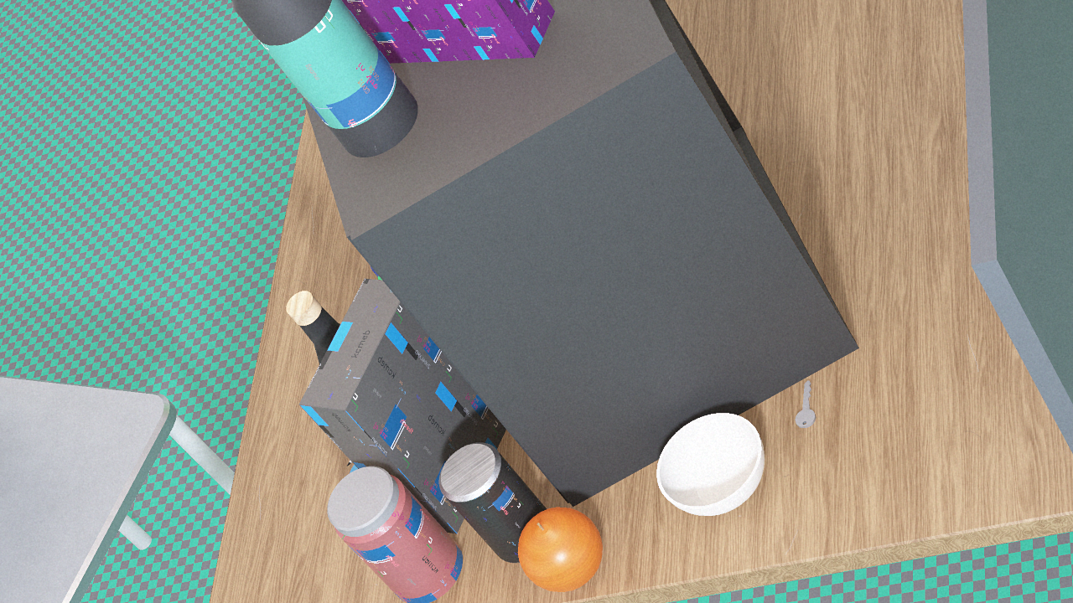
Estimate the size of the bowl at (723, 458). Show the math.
Physical size ≈ 10.5 cm
Opposite edges: (662, 490), (761, 440)
Apparent size = sqrt((761 - 662)^2 + (490 - 440)^2) = 111 px
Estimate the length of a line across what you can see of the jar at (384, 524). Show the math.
Physical size ≈ 15.3 cm
Opposite edges: (343, 479), (445, 591)
Apparent size = sqrt((445 - 343)^2 + (591 - 479)^2) = 151 px
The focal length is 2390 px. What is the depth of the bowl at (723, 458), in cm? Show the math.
Depth = focal length * physical size / apparent size = 2390 * 10.5 / 111 = 226.1 cm
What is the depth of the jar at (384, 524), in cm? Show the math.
Depth = focal length * physical size / apparent size = 2390 * 15.3 / 151 = 242.2 cm
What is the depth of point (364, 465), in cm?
232.5
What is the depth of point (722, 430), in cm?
227.3
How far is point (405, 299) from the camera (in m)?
2.097
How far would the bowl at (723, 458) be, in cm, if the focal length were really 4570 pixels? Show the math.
Depth = focal length * physical size / apparent size = 4570 * 10.5 / 111 = 432.3 cm
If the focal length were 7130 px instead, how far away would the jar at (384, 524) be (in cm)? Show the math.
Depth = focal length * physical size / apparent size = 7130 * 15.3 / 151 = 722.4 cm
